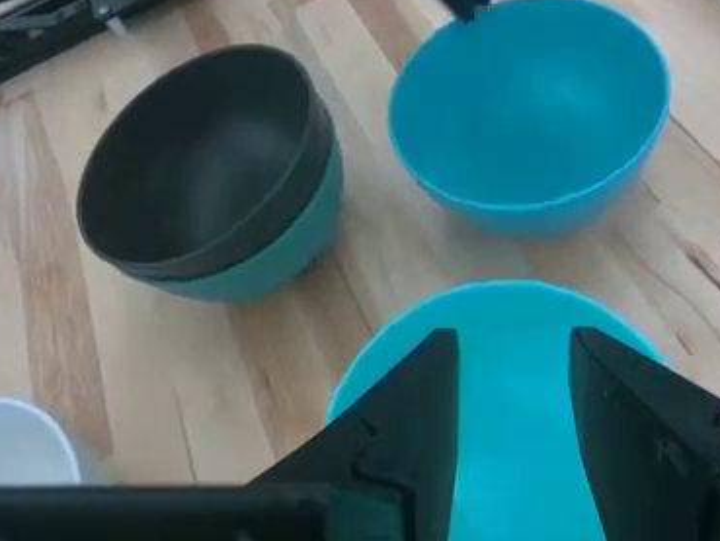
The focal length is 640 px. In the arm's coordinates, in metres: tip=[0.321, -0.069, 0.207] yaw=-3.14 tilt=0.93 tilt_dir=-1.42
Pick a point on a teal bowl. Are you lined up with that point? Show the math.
Teal bowl: at (276, 266)
Spot straight below the gripper: (564, 523)
Gap right in the image: about -0.142 m
Gap up in the image: about 0.125 m
Image right, in the arm's axes = (cos(yaw), sin(yaw)) = (cos(-3.14), sin(-3.14)) = (-1.000, -0.002)
Image up, in the arm's axes = (-sin(yaw), cos(yaw)) = (0.002, -1.000)
Move = gap right * image right + gap up * image up = -0.142 * (-1.000, -0.002) + 0.125 * (0.002, -1.000) = (0.142, -0.125) m
Target = tip + move = (0.321, -0.069) + (0.142, -0.125) = (0.463, -0.194) m
Length of the move = sqrt(0.142^2 + (-0.125)^2) = 0.189 m
Lined up (within 0.02 m)? 0.189 >= 0.02, so no
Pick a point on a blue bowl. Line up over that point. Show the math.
Blue bowl: at (531, 98)
Spot straight below the gripper: (564, 523)
Gap right in the image: about 0.000 m
Gap up in the image: about 0.249 m
Image right, in the arm's axes = (cos(yaw), sin(yaw)) = (cos(-3.14), sin(-3.14)) = (-1.000, -0.002)
Image up, in the arm's axes = (-sin(yaw), cos(yaw)) = (0.002, -1.000)
Move = gap right * image right + gap up * image up = 0.000 * (-1.000, -0.002) + 0.249 * (0.002, -1.000) = (0.000, -0.249) m
Target = tip + move = (0.321, -0.069) + (0.000, -0.249) = (0.321, -0.318) m
Length of the move = sqrt(0.000^2 + (-0.249)^2) = 0.249 m
Lined up to begin with (within 0.02 m)? 0.249 >= 0.02, so no
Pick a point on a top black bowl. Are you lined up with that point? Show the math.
Top black bowl: at (209, 157)
Spot straight below the gripper: (564, 523)
Gap right in the image: about -0.209 m
Gap up in the image: about 0.219 m
Image right, in the arm's axes = (cos(yaw), sin(yaw)) = (cos(-3.14), sin(-3.14)) = (-1.000, -0.002)
Image up, in the arm's axes = (-sin(yaw), cos(yaw)) = (0.002, -1.000)
Move = gap right * image right + gap up * image up = -0.209 * (-1.000, -0.002) + 0.219 * (0.002, -1.000) = (0.209, -0.219) m
Target = tip + move = (0.321, -0.069) + (0.209, -0.219) = (0.530, -0.288) m
Length of the move = sqrt(0.209^2 + (-0.219)^2) = 0.303 m
Lined up (within 0.02 m)? 0.303 >= 0.02, so no
